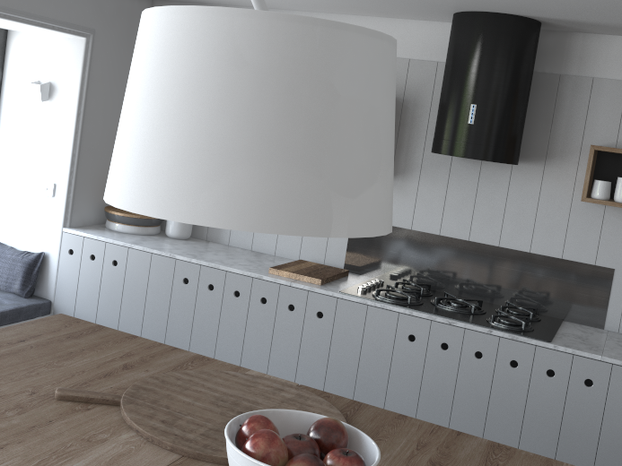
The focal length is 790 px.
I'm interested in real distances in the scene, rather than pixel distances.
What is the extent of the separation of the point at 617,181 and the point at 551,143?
1.34 feet

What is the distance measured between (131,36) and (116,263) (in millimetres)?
1423

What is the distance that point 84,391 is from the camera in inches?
81.6

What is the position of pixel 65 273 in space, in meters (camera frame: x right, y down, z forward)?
(-1.38, 0.23, 4.45)

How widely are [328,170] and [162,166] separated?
22 centimetres

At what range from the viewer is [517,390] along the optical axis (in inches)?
139

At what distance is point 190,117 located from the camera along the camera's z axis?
3.40 feet

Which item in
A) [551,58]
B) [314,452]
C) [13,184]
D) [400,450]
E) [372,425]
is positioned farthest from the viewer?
[13,184]

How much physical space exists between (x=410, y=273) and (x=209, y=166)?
3.32 meters

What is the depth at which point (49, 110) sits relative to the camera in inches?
174

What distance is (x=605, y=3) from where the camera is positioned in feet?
10.0

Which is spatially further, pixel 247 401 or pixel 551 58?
pixel 551 58

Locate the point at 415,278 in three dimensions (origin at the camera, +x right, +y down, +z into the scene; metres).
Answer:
(0.55, 0.24, 4.26)

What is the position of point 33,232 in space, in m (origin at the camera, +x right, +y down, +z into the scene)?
(-1.61, 0.00, 4.54)

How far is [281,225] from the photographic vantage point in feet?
3.39

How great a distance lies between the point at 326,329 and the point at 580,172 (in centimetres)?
145

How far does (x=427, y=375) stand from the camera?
145 inches

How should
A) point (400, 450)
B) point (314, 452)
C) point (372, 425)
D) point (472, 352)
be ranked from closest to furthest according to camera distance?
1. point (314, 452)
2. point (400, 450)
3. point (372, 425)
4. point (472, 352)

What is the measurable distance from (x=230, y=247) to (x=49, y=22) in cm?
160

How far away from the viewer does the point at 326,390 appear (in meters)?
3.88

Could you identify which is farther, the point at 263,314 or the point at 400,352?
the point at 263,314

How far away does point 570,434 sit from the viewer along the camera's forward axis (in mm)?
3465

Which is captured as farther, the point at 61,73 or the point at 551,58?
the point at 61,73
